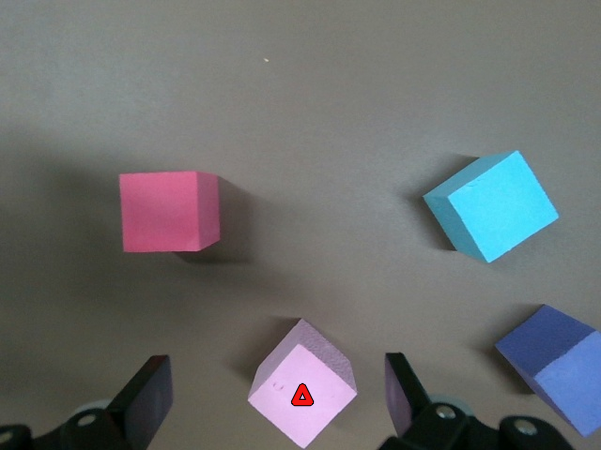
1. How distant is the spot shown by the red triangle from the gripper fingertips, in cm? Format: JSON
{"result_cm": 13.2}
